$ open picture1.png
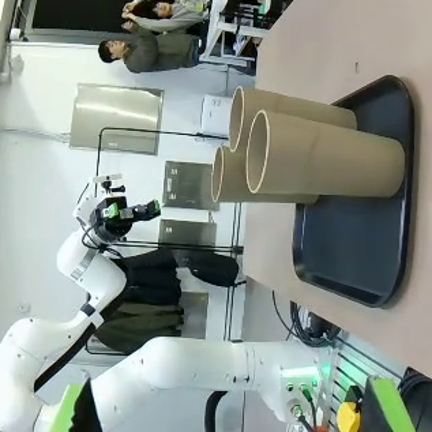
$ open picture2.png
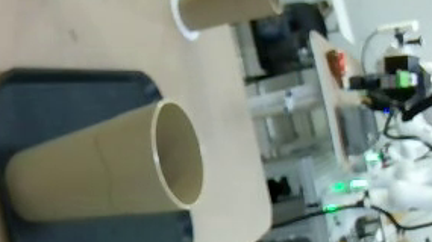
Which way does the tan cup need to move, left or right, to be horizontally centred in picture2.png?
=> Right
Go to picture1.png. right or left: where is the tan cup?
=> Right
